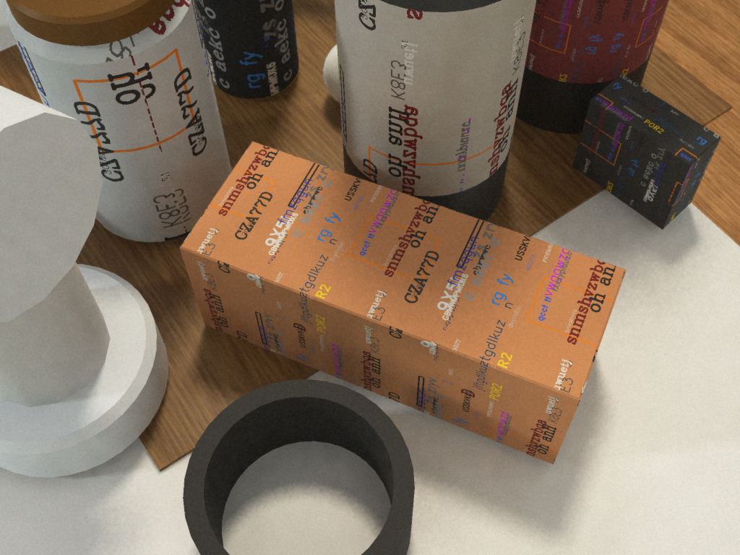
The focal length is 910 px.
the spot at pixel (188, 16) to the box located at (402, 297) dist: 15.1 centimeters.
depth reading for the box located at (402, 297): 38.2 centimeters.
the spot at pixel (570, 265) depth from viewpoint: 39.0 centimeters.
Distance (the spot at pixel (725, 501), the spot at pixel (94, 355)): 28.7 centimeters.
